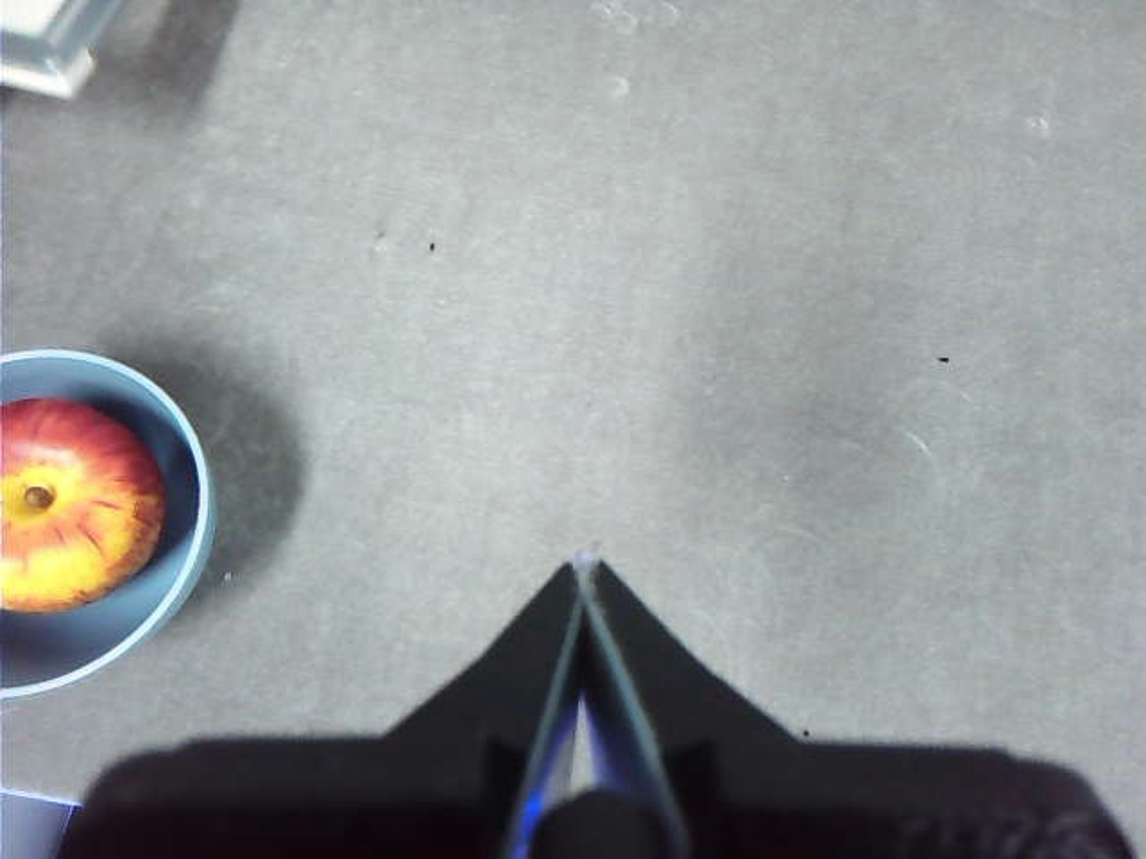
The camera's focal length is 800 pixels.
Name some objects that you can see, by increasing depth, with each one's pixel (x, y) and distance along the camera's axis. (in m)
1. red and yellow apple: [83, 498], 0.274 m
2. blue bowl: [38, 652], 0.292 m

